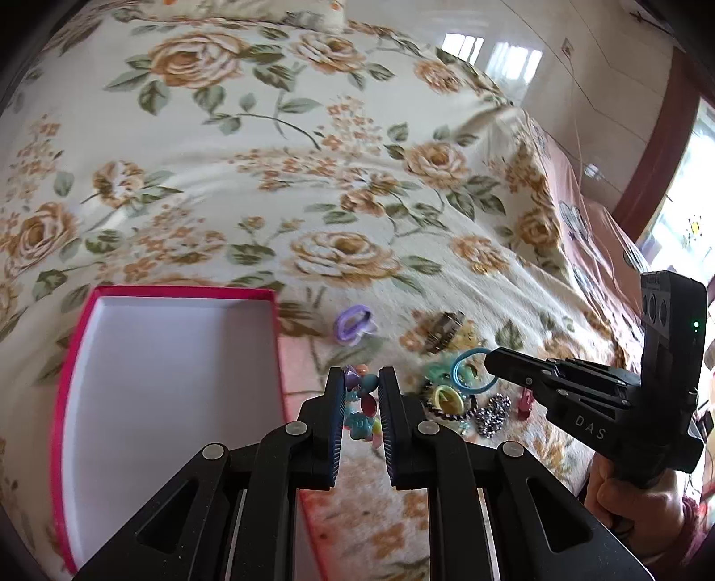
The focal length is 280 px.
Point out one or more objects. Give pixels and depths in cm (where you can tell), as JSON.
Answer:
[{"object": "floral bedspread", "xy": [268, 179], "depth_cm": 43.3}, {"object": "blue ring", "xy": [464, 356]}, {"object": "pink box", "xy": [171, 402], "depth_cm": 18.3}, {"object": "colourful beaded bracelet", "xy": [366, 405]}, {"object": "silver clip", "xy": [444, 329]}]

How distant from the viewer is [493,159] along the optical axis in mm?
611

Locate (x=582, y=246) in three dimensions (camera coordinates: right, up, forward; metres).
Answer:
(0.871, 0.238, 0.819)

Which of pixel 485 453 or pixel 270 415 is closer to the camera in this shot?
pixel 485 453

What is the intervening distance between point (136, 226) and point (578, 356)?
0.75m

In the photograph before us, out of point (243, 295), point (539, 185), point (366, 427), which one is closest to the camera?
point (366, 427)

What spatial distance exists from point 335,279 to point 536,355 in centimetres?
30.4

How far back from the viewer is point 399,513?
0.17 m

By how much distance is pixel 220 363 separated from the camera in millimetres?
224

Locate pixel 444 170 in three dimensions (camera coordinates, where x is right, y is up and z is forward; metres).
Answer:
(0.200, 0.331, 0.597)

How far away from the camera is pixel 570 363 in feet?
0.55

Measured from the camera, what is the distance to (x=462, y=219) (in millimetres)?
575

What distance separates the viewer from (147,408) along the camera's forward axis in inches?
6.66

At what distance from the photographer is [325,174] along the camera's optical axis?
488mm

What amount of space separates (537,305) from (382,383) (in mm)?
429

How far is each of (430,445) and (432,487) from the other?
13 mm

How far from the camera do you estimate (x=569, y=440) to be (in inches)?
9.61

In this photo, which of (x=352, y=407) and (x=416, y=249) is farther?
(x=416, y=249)
